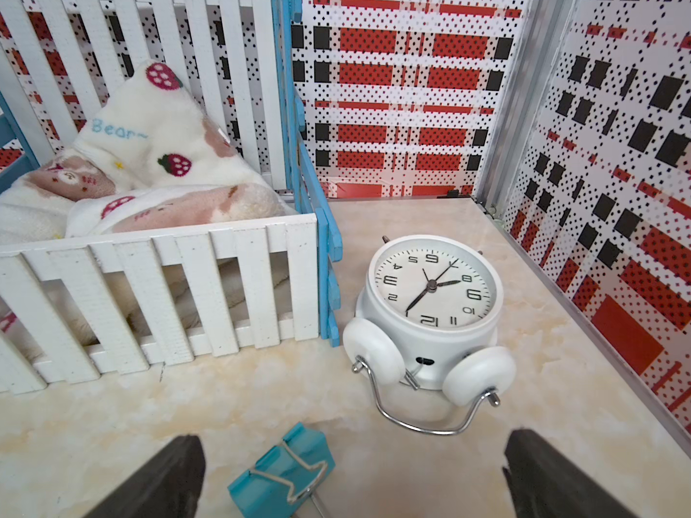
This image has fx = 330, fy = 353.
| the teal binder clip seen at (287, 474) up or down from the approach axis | down |
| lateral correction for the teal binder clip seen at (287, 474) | left |
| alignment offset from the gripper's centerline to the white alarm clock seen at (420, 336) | 4 cm right, then 4 cm down |
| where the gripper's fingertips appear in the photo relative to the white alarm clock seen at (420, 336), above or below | below |
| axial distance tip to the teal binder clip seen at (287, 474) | 5 cm |
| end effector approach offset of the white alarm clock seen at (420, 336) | 11 cm |
